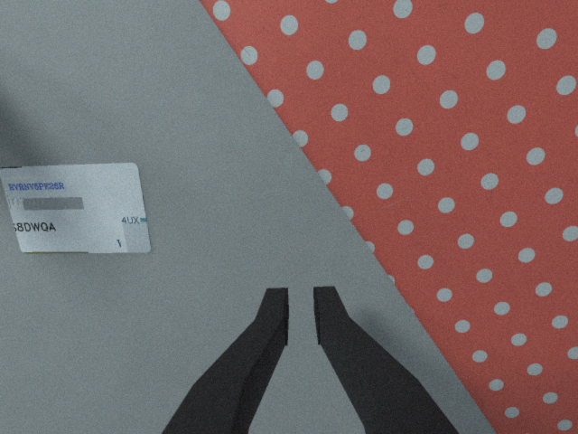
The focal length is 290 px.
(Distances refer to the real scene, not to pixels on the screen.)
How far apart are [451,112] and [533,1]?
57 millimetres

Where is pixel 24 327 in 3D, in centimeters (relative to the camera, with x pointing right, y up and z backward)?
(-18.1, -7.6, -20.1)

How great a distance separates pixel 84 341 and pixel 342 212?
0.636 ft

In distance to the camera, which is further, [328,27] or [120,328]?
[120,328]

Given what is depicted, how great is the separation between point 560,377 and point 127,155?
292mm

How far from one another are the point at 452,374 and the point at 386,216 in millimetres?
112

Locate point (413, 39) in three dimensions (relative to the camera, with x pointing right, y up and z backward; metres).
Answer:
(0.060, 0.086, -0.142)

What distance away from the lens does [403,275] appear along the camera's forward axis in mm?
173

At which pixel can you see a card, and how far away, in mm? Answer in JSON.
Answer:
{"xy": [78, 208], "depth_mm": 175}

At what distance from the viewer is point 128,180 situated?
0.551 ft

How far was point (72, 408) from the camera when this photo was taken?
216 mm

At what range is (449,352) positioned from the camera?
7.20 inches

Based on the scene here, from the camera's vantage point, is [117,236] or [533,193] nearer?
[533,193]

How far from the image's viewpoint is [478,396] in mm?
189

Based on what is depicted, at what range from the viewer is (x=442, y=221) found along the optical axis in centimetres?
16.3

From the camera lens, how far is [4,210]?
0.180 meters

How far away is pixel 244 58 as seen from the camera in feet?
0.493

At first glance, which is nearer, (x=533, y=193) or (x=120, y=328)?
(x=533, y=193)
